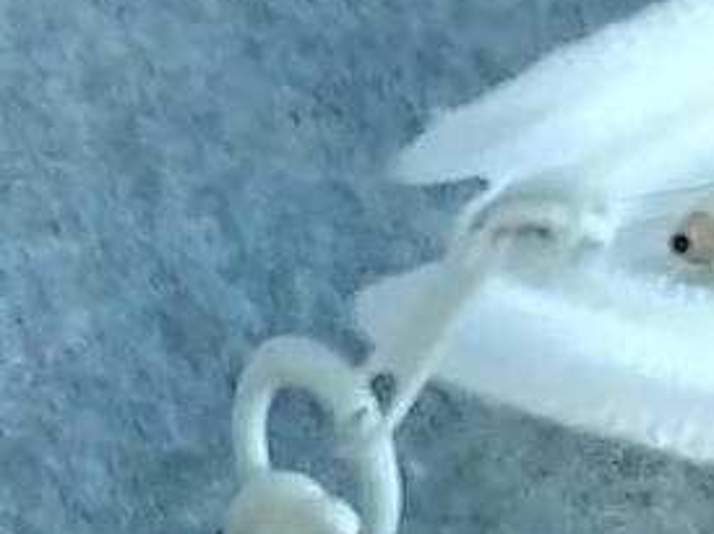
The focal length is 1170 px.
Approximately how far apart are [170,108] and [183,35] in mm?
18

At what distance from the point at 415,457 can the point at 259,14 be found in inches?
3.97

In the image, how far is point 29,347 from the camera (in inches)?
8.54

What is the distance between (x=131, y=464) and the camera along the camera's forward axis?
0.696 ft

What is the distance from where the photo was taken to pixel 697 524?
0.747ft

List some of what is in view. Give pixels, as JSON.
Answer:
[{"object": "slider", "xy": [522, 225]}, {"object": "zipper pull ring", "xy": [314, 449]}]

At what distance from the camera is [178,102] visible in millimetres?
243

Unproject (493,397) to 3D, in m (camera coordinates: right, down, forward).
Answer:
(0.027, 0.026, 0.229)

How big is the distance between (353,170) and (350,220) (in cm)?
1.1

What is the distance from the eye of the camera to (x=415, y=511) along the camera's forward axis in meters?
0.217

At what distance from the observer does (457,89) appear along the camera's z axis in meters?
0.257

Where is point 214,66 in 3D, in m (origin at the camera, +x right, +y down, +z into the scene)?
(-0.030, -0.042, 0.248)

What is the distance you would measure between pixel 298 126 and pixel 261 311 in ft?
0.138

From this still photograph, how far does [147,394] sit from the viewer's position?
21.8 cm

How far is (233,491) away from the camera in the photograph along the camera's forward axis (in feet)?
0.701
